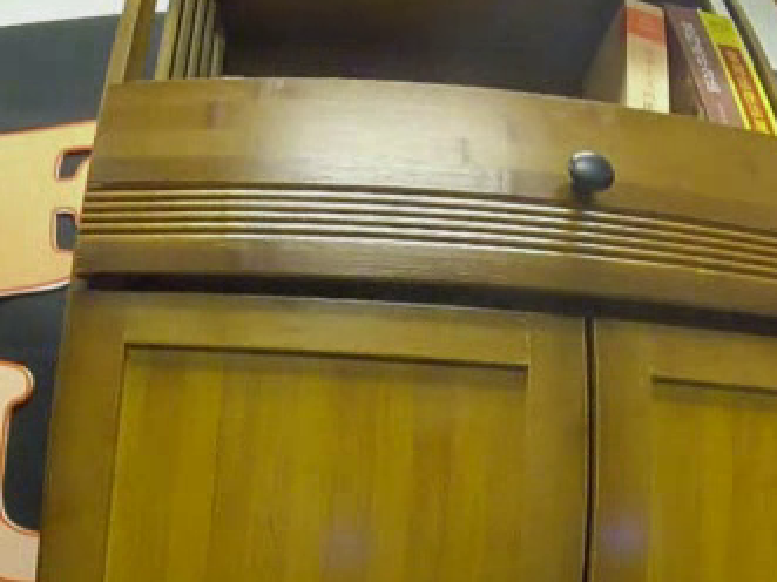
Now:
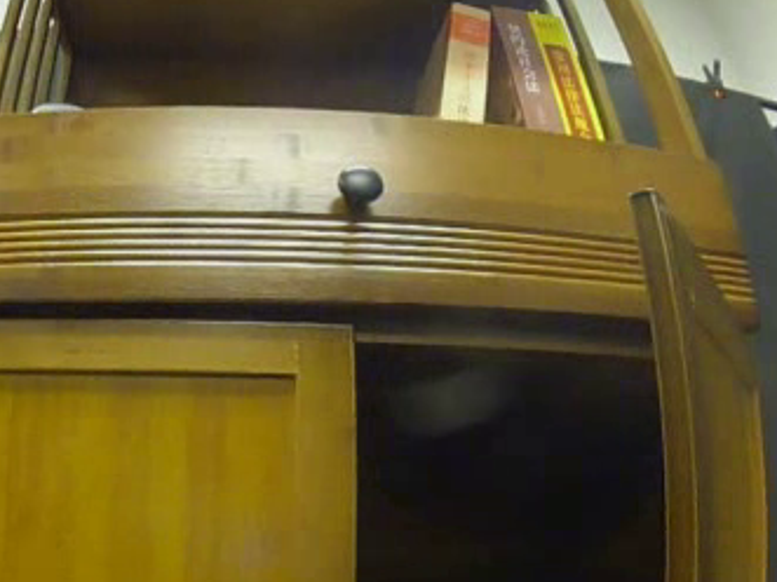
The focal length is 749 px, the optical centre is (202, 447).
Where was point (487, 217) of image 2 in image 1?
[703, 212]
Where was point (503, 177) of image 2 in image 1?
[716, 172]
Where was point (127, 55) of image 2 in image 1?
[283, 40]
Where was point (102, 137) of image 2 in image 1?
[310, 107]
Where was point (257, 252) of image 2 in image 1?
[480, 234]
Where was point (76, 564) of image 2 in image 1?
[290, 559]
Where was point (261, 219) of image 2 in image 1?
[483, 201]
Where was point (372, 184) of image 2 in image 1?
[600, 170]
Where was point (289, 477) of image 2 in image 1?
[519, 473]
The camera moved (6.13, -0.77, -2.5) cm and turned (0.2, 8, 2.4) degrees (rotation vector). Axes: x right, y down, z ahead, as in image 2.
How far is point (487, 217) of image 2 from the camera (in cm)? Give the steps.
In image 1: (703, 212)
Lens distortion: too large to triangulate
Depth by eye ≈ 40.9 cm
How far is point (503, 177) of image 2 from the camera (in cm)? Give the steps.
In image 1: (716, 172)
Lens distortion: too large to triangulate
Depth by eye ≈ 41.4 cm
